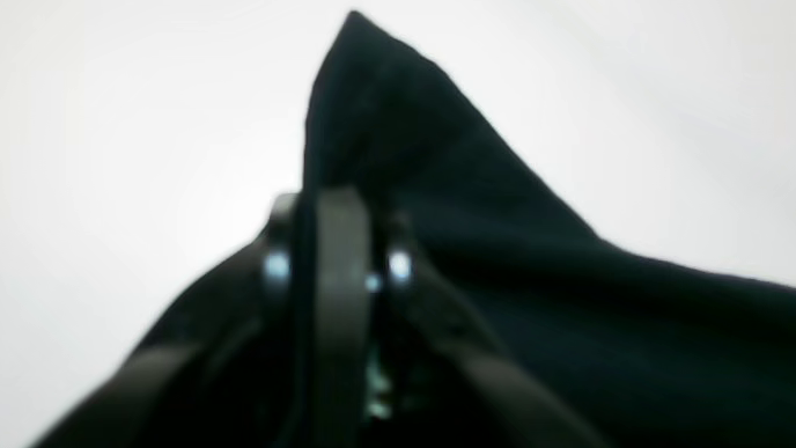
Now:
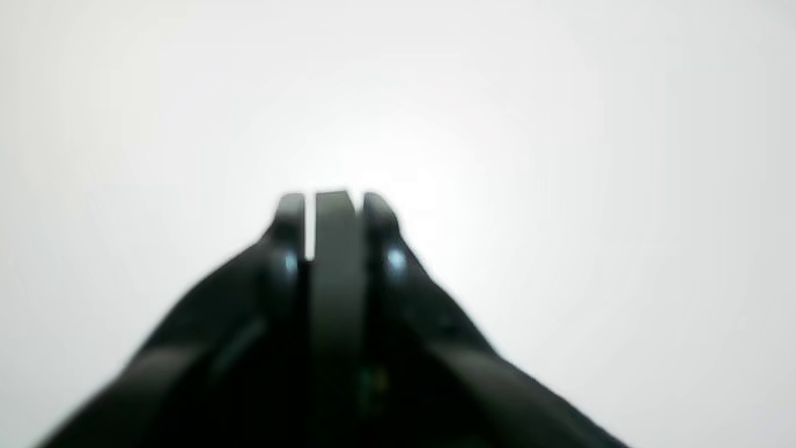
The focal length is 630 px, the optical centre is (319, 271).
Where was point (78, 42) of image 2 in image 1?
out of view
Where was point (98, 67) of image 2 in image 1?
out of view
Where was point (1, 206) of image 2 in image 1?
out of view
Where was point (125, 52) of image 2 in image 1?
out of view
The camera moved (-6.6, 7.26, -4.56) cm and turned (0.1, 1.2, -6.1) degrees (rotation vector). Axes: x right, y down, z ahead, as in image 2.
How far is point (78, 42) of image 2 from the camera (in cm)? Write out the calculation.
In image 1: out of view, so can't triangulate
Depth by eye ≈ 24.6 cm
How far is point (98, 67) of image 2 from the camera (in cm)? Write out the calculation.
In image 1: out of view, so can't triangulate
Depth by eye ≈ 24.2 cm
